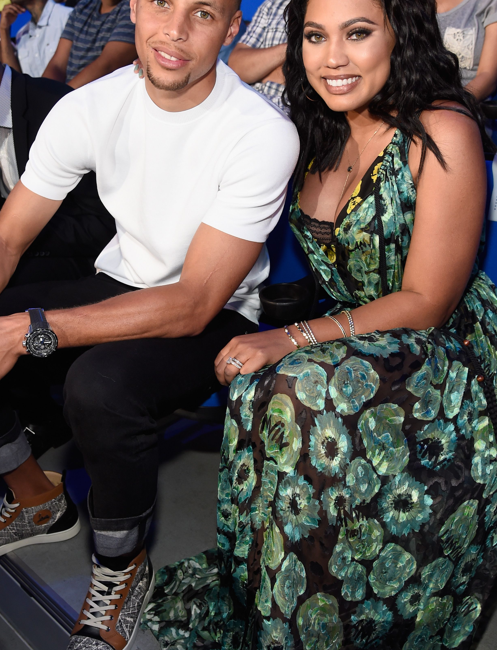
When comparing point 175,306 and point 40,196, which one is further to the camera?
point 40,196

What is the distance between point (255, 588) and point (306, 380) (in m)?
0.39

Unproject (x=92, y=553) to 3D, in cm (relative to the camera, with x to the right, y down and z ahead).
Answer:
(-31, 45, 130)

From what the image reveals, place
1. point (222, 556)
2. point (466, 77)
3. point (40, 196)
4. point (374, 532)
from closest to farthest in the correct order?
point (374, 532)
point (222, 556)
point (40, 196)
point (466, 77)

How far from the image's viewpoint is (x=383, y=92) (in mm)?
1280

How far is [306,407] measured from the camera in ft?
3.22

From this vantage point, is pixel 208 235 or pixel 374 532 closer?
pixel 374 532

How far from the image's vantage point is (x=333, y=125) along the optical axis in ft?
4.58

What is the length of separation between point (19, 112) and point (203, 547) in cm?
131

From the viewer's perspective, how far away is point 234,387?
1.11 metres

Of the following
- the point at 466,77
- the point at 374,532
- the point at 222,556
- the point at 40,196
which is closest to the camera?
the point at 374,532

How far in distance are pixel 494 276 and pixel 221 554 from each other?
80 cm

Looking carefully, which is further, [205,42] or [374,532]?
[205,42]

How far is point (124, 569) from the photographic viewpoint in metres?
1.27

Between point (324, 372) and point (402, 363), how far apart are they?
0.13 meters

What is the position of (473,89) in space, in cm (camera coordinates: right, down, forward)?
(75, -78, 221)

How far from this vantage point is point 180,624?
1271 mm

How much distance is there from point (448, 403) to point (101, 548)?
687mm

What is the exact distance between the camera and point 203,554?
1416 millimetres

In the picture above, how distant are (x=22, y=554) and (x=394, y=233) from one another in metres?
1.08

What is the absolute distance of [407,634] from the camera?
3.56ft

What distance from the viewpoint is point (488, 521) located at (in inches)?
45.0

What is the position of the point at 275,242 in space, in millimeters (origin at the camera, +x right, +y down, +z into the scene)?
(68, -211, 1692)
